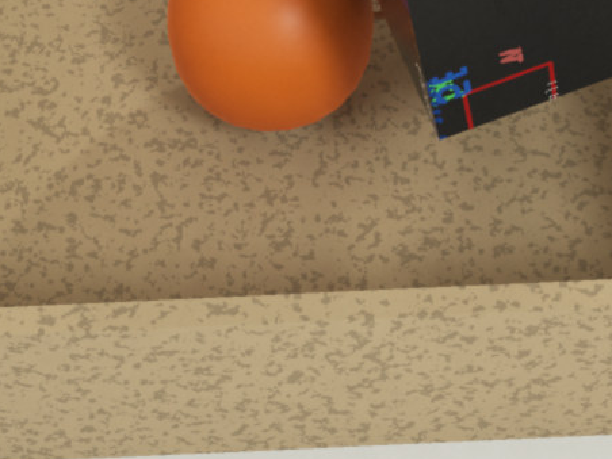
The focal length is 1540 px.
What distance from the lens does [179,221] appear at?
19.97 inches

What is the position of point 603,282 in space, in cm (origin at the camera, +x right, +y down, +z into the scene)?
(7.8, 1.4, 40.7)

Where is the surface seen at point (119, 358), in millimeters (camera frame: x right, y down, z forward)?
(-50, 35, 413)

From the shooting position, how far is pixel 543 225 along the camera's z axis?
504 millimetres

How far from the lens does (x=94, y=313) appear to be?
404 mm

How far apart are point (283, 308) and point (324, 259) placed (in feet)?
0.313

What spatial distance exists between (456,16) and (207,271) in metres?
0.129

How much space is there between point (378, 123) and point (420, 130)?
0.57 inches

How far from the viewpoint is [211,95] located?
0.490m

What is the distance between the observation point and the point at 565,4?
1.390ft

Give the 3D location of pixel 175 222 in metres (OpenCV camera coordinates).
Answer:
(-0.043, -0.002, 0.507)

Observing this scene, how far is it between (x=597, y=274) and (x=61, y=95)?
19.4 cm

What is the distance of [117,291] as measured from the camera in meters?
0.492

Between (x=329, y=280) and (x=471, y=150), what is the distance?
0.231 ft

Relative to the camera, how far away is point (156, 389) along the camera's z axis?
429 mm

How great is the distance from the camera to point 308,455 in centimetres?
46.3

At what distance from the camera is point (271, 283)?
493 mm
